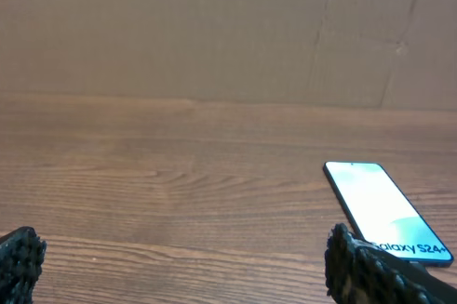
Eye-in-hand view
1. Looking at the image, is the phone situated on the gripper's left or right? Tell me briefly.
The phone? right.
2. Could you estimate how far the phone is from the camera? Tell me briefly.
0.318 meters.
